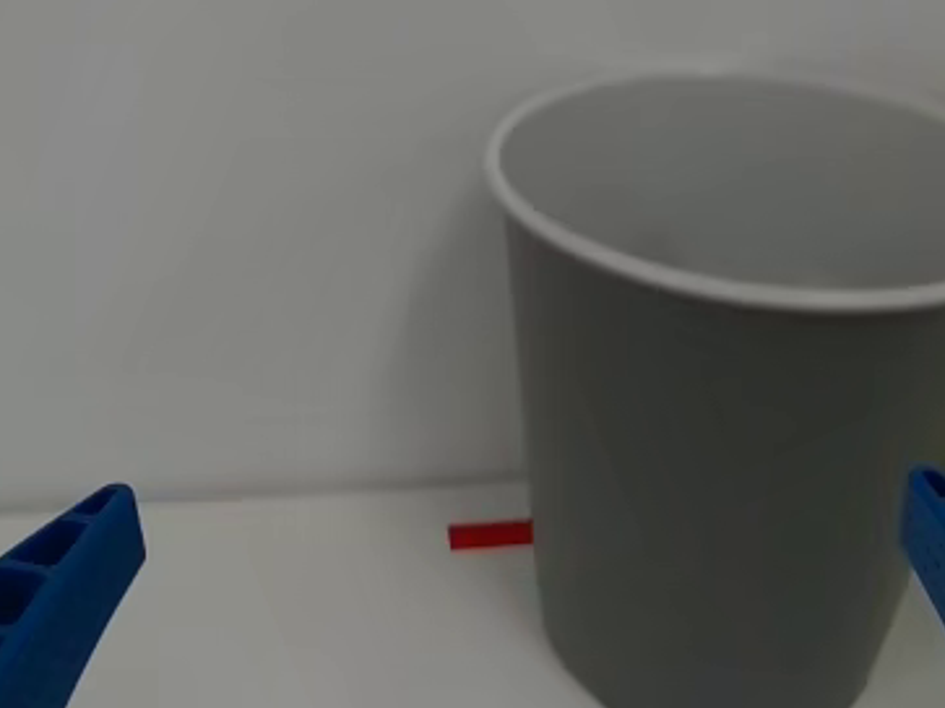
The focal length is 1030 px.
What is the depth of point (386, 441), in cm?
54.4
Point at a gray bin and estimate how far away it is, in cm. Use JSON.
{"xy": [730, 357], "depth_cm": 30.8}
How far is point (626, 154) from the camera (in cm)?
47.0
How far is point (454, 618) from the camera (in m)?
0.476
